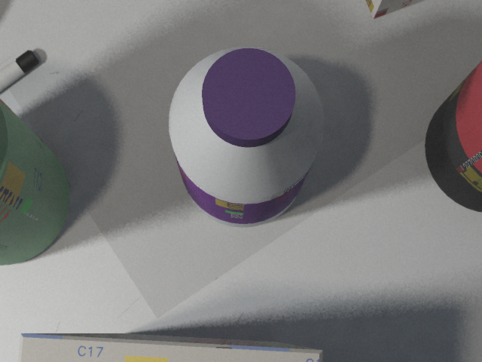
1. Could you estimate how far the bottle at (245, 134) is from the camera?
Relative to the camera, the bottle at (245, 134) sits at a depth of 12.2 inches.
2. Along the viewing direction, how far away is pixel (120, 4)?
Along the camera's viewing axis, pixel (120, 4) is 18.1 inches out.
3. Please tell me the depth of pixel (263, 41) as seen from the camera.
From the viewpoint of this photo, pixel (263, 41) is 18.0 inches away.
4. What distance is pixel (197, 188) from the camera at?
Looking through the camera, pixel (197, 188) is about 14.6 inches away.
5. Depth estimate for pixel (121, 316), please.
From where the picture was taken, pixel (121, 316) is about 17.2 inches away.
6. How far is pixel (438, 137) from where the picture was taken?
The photo places pixel (438, 137) at a depth of 16.6 inches.
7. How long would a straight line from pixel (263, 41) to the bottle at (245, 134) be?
Pixel (263, 41) and the bottle at (245, 134) are 6.1 inches apart.
